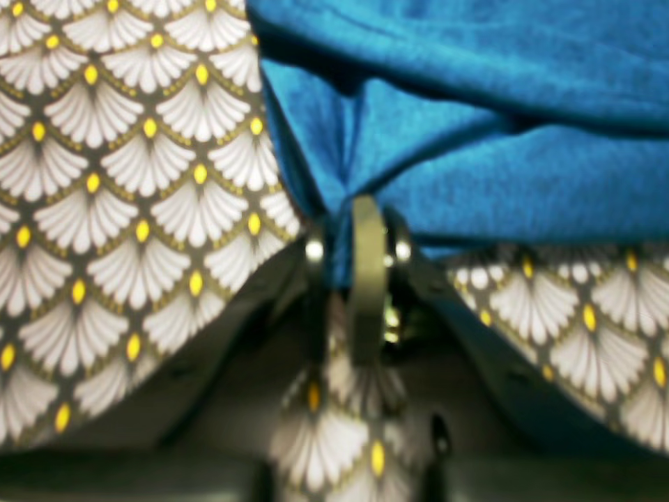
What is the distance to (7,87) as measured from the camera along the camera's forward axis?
0.493ft

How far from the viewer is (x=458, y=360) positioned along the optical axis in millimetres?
69

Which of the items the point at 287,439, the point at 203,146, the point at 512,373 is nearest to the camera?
the point at 512,373

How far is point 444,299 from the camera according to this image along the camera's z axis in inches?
3.16

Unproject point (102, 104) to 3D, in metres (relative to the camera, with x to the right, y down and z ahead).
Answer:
(-0.089, -0.056, 0.148)

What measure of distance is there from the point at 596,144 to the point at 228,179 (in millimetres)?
130

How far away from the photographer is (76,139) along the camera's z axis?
14.5 centimetres

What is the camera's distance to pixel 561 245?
0.14m

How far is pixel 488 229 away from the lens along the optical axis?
12.1cm

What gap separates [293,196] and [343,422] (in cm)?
7.9

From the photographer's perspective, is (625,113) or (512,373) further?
(625,113)

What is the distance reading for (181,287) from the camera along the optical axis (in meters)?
0.13

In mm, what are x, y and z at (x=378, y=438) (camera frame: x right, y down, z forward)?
(14, 60, 120)

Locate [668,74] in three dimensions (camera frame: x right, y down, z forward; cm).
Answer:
(11.8, -6.2, 12.8)

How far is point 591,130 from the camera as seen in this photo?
12.9 centimetres

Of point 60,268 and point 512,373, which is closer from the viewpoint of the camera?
point 512,373

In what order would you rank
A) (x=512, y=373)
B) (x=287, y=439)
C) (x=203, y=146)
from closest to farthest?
(x=512, y=373) < (x=287, y=439) < (x=203, y=146)

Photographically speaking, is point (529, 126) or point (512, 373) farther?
point (529, 126)

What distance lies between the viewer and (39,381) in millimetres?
125

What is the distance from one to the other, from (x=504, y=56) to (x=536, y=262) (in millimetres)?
75

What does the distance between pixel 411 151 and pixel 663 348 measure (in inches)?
4.36

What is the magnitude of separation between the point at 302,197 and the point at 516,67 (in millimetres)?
87

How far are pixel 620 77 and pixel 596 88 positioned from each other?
1.1cm
